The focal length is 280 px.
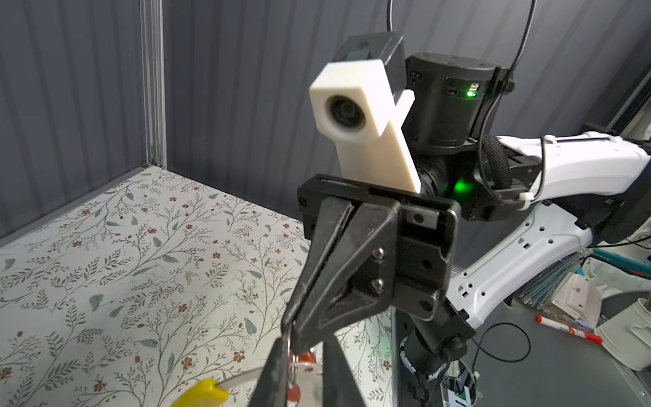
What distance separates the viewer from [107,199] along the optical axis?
60.6cm

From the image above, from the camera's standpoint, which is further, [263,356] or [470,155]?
[263,356]

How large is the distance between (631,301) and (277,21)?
1.027m

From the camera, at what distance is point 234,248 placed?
606 mm

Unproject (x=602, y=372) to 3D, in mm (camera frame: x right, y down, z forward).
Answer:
(573, 326, 639)

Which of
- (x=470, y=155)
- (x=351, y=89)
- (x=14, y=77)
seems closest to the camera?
(x=351, y=89)

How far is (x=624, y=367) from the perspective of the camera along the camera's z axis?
2.198ft

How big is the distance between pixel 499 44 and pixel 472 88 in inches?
18.12

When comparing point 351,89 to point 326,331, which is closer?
point 351,89

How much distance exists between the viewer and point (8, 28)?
38.9 cm

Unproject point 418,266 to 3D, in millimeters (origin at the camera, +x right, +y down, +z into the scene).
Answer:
(55, 35, 174)

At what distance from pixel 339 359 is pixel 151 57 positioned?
32.45 inches

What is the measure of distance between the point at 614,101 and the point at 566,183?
0.398 m

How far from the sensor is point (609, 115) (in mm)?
569

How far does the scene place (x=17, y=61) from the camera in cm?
41.3

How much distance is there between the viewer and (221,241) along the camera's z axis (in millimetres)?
612

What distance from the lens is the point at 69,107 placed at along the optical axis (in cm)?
52.0
